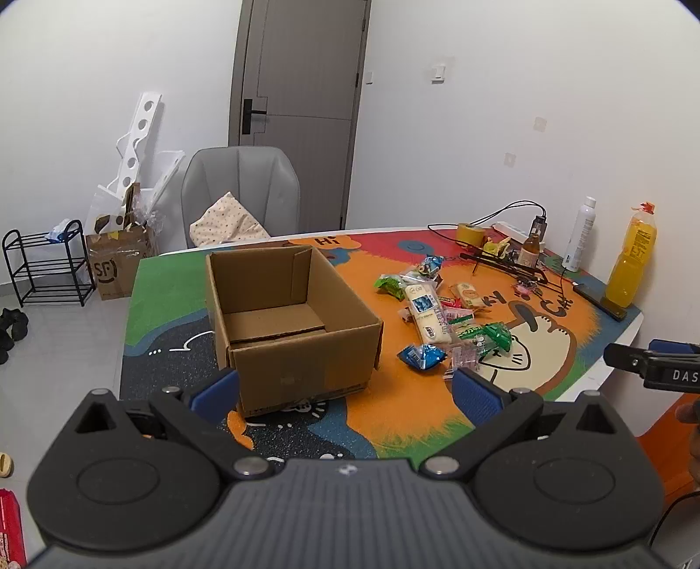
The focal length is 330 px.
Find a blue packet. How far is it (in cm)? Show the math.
Location: (424, 356)
Edges: (398, 357), (445, 357)
Apparent span = 445 − 398 = 47 px
Actual span ≈ 6.1 cm
Distance from the camera = focal length × actual span ÷ apparent span = 330 × 6.1 ÷ 47 = 42.8 cm
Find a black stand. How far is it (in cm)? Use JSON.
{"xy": [76, 291], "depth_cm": 159.3}
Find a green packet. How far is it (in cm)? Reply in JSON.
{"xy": [392, 285], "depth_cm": 57.1}
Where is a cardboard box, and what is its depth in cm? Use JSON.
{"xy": [312, 348], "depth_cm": 29.9}
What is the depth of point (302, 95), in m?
1.883
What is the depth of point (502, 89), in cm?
103.0
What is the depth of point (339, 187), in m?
2.358
